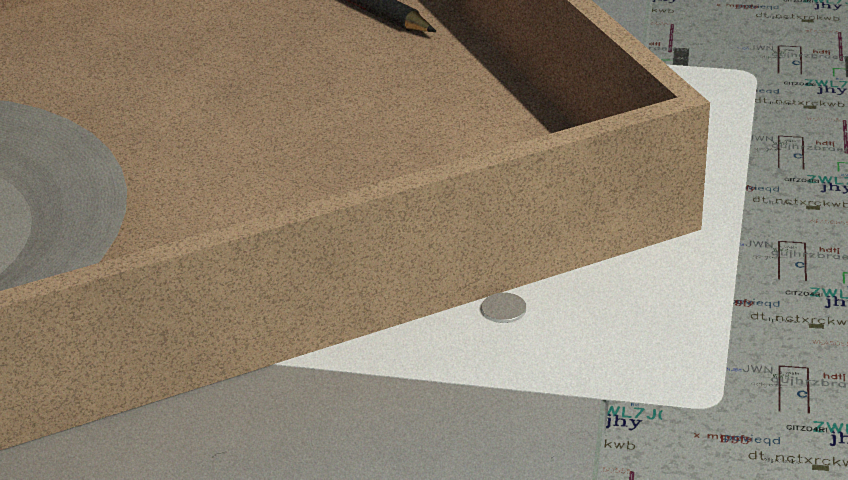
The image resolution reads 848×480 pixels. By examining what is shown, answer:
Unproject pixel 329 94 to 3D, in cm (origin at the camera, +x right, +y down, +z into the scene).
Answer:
(-5.3, -8.2, 104.9)

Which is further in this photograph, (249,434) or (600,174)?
(600,174)

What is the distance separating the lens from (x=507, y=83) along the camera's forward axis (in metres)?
1.053

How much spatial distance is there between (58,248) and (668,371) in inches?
11.99

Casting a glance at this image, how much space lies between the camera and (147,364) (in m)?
0.830

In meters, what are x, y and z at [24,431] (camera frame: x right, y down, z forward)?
(-0.176, 0.084, 0.820)

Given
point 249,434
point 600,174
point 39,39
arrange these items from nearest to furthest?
point 249,434 → point 600,174 → point 39,39

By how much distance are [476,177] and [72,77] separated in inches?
12.63

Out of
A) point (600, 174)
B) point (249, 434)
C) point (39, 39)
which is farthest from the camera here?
point (39, 39)

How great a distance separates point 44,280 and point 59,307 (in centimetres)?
1.3

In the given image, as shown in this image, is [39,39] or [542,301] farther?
[39,39]

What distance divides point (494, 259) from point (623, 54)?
0.133 meters

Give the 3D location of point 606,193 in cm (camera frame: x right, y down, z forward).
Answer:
(8.8, -2.2, 89.7)

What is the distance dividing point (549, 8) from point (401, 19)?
0.124 metres

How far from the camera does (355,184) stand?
3.200 feet

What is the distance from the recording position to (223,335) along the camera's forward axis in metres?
0.840

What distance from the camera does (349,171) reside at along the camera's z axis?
3.233 ft

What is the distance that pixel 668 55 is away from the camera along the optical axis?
254.1 cm

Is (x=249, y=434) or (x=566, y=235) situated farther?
(x=566, y=235)

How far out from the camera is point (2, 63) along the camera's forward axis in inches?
42.87

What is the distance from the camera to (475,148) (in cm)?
100.0

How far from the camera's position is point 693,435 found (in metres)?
1.918

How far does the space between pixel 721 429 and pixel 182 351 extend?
117.4cm
